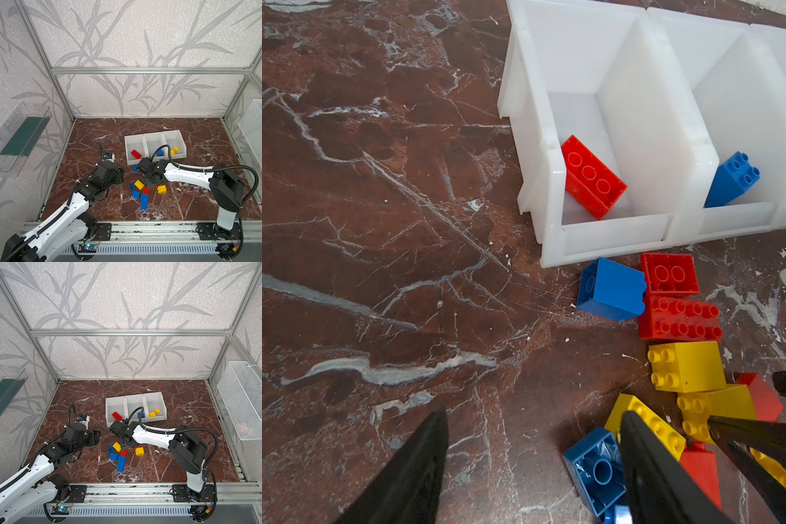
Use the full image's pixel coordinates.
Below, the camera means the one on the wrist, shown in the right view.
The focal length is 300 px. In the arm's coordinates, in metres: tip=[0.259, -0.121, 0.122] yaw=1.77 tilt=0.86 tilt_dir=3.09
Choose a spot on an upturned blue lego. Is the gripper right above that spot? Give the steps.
Upturned blue lego: at (595, 472)
Where the gripper would land: (483, 403)
Error right in the picture ~ 0.073 m
Error up in the picture ~ -0.038 m
Picture right, in the arm's axes = (cos(yaw), sin(yaw)) = (cos(1.77), sin(1.77)) = (-0.198, 0.980)
Picture up, in the arm's axes = (-sin(yaw), cos(yaw)) = (-0.980, -0.198)
Move = error right * picture right + error up * picture up = 0.073 * (-0.198, 0.980) + (-0.038) * (-0.980, -0.198) = (0.023, 0.079) m
Target = tip + move = (0.259, -0.121) + (0.023, 0.079) = (0.282, -0.042) m
Length of the move = sqrt(0.023**2 + 0.079**2) = 0.082 m
Lined up (within 0.02 m)? 0.082 >= 0.02, so no
